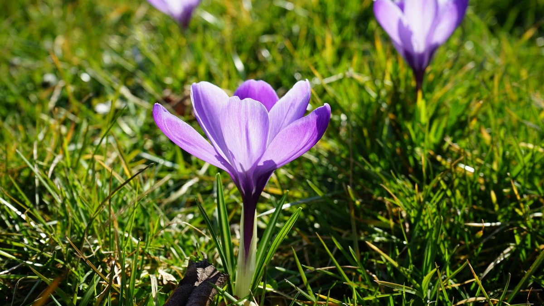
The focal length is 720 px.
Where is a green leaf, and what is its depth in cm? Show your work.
Location: (274, 246)
Edges: (251, 290), (299, 207)
Apparent size = √((299 - 251)² + (290 - 207)²) = 96 px
True size ≈ 3.6 cm
Distance = focal length × true size / apparent size = 720 × 3.6 / 96 = 27.0 cm
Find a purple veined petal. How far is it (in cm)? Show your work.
Location: (210, 113)
Edges: (201, 81), (225, 159)
Apparent size = √((225 - 201)² + (159 - 81)²) = 82 px
True size ≈ 3.1 cm
Distance = focal length × true size / apparent size = 720 × 3.1 / 82 = 27.2 cm
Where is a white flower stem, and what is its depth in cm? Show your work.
Location: (246, 260)
Edges: (242, 296), (243, 207)
Apparent size = √((243 - 242)² + (296 - 207)²) = 89 px
True size ≈ 3.4 cm
Distance = focal length × true size / apparent size = 720 × 3.4 / 89 = 27.5 cm
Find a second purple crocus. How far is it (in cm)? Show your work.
Location: (247, 143)
Edges: (241, 295), (250, 81)
Apparent size = √((250 - 241)² + (295 - 81)²) = 214 px
True size ≈ 7.8 cm
Distance = focal length × true size / apparent size = 720 × 7.8 / 214 = 26.2 cm
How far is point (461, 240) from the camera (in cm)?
31.6
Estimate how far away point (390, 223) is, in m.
0.318
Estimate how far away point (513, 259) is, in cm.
31.1
